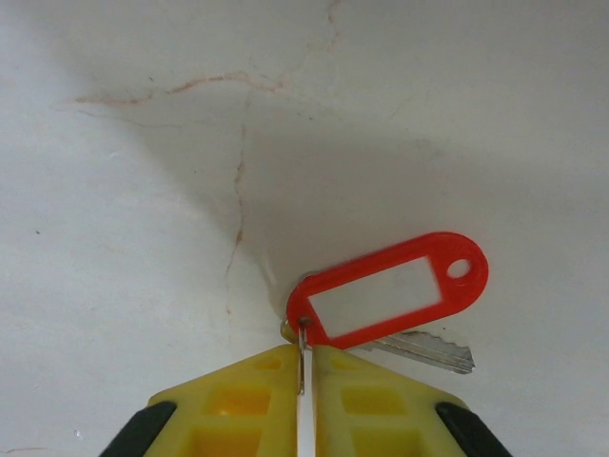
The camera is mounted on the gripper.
The image puts the spot at pixel column 104, row 55 at a depth of 7.2 cm.
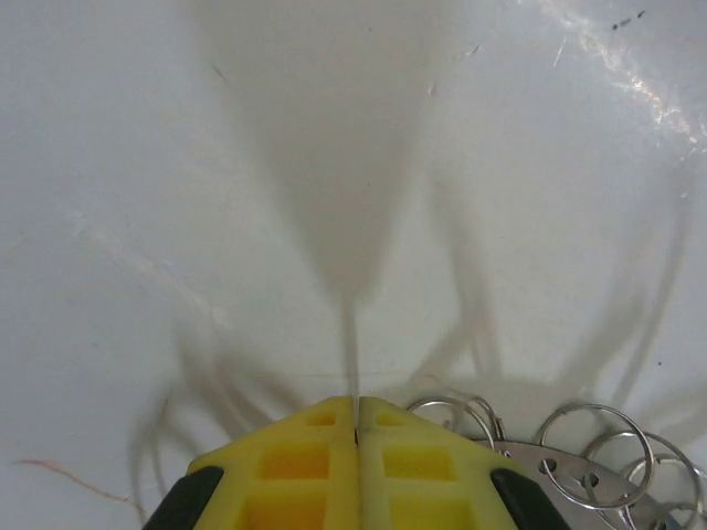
The image puts the spot at pixel column 390, row 209 at a depth of 9.4 cm.
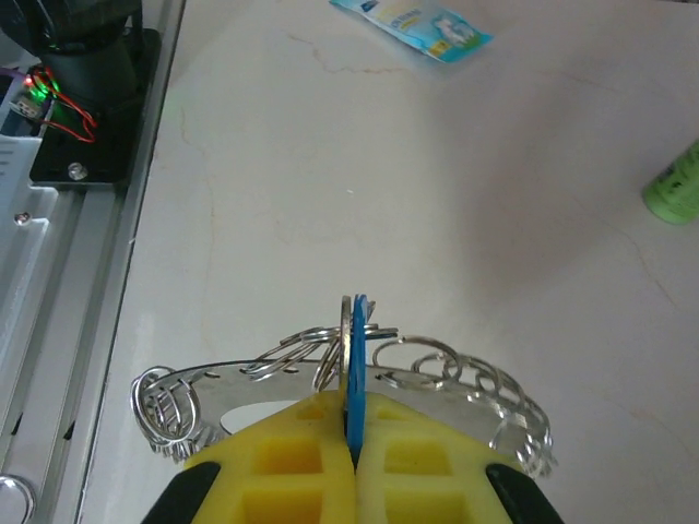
The image puts the spot at pixel column 625, row 502 at a depth of 26.3 cm.
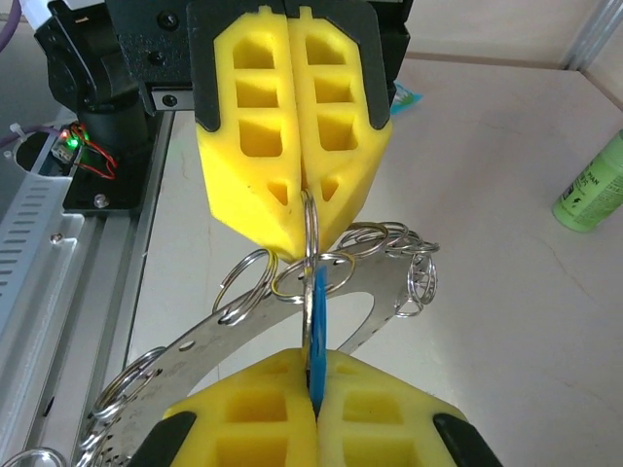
The image puts the spot at pixel column 348, row 405 at a depth of 7.0 cm.
